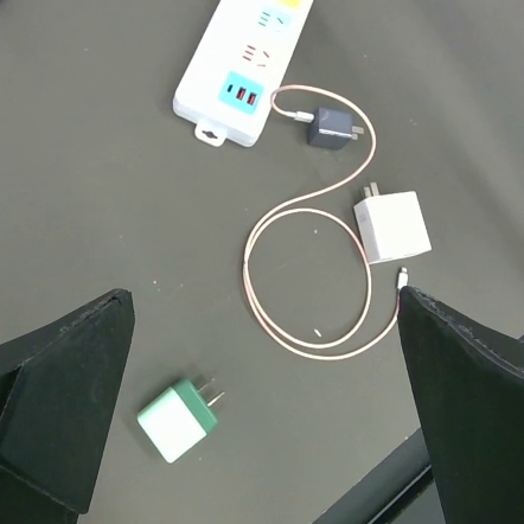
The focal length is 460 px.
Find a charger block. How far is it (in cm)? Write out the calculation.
Location: (394, 225)
Endpoints: (383, 194), (400, 258)
Size in pixels = √((400 - 383)² + (258 - 194)²) = 66 px
Actual size ≈ 5.9 cm
Depth = focal length × actual size / size in pixels = 460 × 5.9 / 66 = 41.1 cm
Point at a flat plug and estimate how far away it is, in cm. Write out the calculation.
Location: (180, 417)
Endpoints: (164, 390), (204, 437)
Size in pixels = √((204 - 164)² + (437 - 390)²) = 62 px
Actual size ≈ 4.3 cm
Depth = focal length × actual size / size in pixels = 460 × 4.3 / 62 = 31.9 cm
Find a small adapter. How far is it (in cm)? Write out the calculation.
Location: (331, 128)
Endpoints: (309, 126), (362, 132)
Size in pixels = √((362 - 309)² + (132 - 126)²) = 53 px
Actual size ≈ 5.2 cm
Depth = focal length × actual size / size in pixels = 460 × 5.2 / 53 = 45.1 cm
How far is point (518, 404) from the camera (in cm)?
7.6
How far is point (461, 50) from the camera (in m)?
0.527
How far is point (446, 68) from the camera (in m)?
0.514
